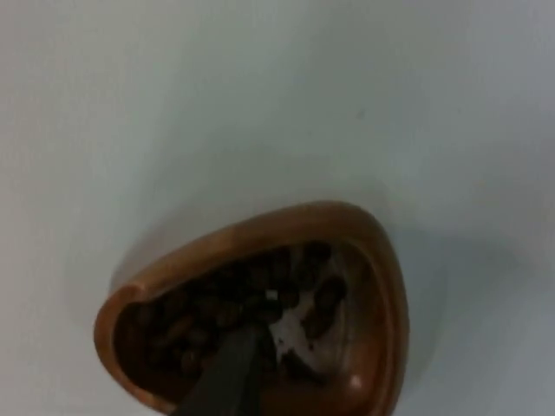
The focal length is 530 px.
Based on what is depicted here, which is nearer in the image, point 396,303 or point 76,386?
point 396,303

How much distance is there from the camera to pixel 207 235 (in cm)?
16.3

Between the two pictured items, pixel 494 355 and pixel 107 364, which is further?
pixel 494 355

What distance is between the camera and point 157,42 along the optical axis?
0.559ft

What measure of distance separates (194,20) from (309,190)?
0.216ft

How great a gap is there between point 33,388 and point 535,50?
0.665 ft

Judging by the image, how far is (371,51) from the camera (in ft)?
0.569

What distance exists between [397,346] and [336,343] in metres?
0.022

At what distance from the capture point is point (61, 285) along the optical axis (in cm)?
17.8

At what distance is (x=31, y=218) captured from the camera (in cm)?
17.5

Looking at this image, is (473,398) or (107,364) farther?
(473,398)

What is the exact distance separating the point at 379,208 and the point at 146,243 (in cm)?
7.9

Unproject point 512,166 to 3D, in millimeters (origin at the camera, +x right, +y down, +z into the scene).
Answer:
(79, -19, 179)

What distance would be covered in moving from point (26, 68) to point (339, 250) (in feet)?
0.379

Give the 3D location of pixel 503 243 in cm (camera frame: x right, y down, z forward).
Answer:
(7.8, 0.7, 18.2)

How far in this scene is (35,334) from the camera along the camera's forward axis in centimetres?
17.9

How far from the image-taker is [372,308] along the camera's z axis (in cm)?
16.6

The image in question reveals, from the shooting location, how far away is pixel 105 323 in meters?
0.163

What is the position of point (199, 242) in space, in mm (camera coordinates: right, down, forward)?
(-24, 6, 161)

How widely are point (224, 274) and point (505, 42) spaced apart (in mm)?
119

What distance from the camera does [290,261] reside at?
0.173 meters
